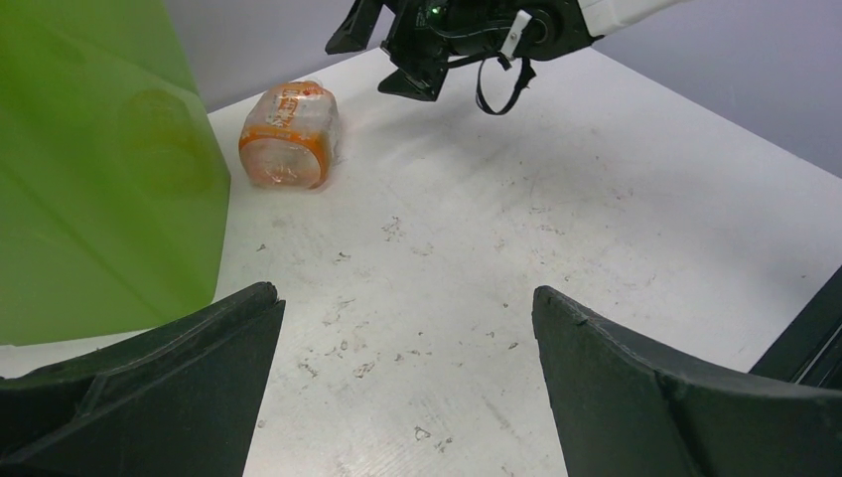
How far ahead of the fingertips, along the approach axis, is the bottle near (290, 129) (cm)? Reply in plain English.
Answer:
Projected onto the approach axis, the distance from the fingertips to the bottle near (290, 129) comes to 35 centimetres.
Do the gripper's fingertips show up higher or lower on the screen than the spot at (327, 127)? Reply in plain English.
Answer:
The gripper's fingertips are lower in the photo.
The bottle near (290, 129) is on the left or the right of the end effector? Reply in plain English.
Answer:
With respect to the fingers, the bottle near (290, 129) is located on the left.
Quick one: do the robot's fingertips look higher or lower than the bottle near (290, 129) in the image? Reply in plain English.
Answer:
In the image, the robot's fingertips appear lower than the bottle near (290, 129).
